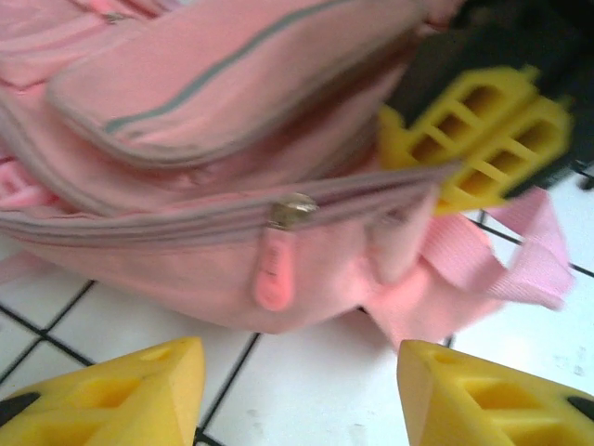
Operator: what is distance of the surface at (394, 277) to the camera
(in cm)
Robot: about 15.6 cm
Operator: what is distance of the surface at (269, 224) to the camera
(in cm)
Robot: about 12.5 cm
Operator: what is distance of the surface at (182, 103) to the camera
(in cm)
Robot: about 18.2 cm
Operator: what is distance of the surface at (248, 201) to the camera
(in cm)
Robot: about 12.6 cm
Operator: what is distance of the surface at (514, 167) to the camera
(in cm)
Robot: about 12.5 cm
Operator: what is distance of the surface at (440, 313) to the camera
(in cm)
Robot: about 16.7 cm
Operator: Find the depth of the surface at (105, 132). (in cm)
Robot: about 17.2 cm
